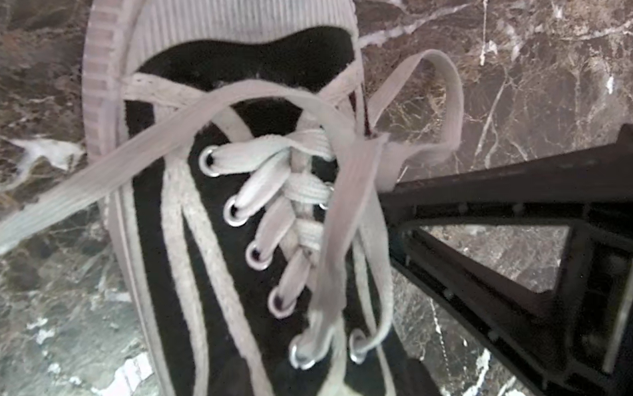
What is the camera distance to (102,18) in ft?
0.405

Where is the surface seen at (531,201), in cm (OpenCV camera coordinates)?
(5.5, 0.0, 11.5)

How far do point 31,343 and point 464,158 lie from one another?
8.19 inches

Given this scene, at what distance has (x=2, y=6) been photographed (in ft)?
0.435

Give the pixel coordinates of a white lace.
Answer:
[350, 227]

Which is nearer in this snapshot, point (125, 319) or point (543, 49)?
point (125, 319)

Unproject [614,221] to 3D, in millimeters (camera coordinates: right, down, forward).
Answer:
(69, 4, 104)

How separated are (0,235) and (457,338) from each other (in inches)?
9.11

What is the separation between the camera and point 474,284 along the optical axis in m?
0.139

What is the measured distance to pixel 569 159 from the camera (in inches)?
5.00

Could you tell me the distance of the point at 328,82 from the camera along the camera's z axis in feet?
0.483

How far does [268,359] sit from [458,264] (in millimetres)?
63

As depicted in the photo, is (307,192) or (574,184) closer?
(574,184)

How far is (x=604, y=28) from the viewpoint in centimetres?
28.3

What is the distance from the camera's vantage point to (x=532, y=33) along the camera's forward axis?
251 mm

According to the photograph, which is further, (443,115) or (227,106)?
(443,115)

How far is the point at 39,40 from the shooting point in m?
0.140

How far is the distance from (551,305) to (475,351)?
0.542ft
